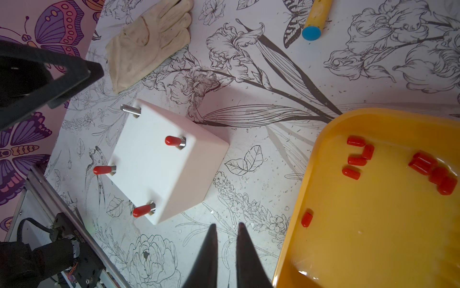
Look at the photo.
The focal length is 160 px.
(1) What's the fingertip-to-target distance if the target is the white box at [161, 169]?
Solution: about 0.118 m
(2) What side-to-side motion aligns the claw with the yellow tray at [373, 249]?
Solution: 0.176 m right
(3) Forward gap along the tool axis between gripper tips and the glove at [149, 39]?
Solution: about 0.354 m
(4) Looking at the gripper, is the glove at [149, 39] off to its left or its right?
Solution: left
(5) Project the fingertip-to-yellow tray at [373, 249] vector onto the approach axis: how long is it?
Solution: about 0.059 m
